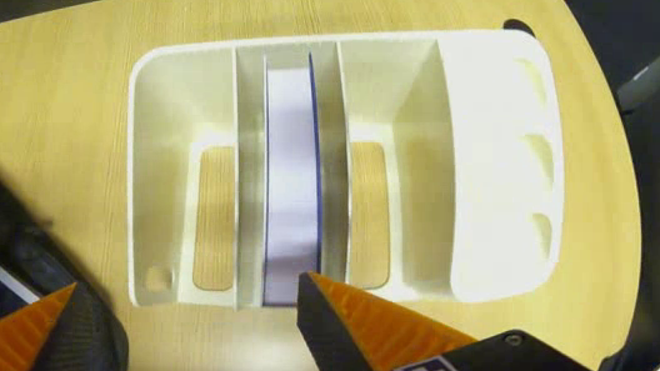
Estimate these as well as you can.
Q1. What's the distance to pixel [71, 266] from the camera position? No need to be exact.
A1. 16 in

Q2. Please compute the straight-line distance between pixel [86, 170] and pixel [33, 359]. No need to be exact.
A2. 17 in

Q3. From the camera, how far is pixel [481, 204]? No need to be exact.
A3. 12 in

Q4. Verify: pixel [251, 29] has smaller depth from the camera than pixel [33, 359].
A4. no

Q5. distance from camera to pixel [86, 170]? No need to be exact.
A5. 17 in

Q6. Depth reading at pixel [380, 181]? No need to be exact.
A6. 18 in

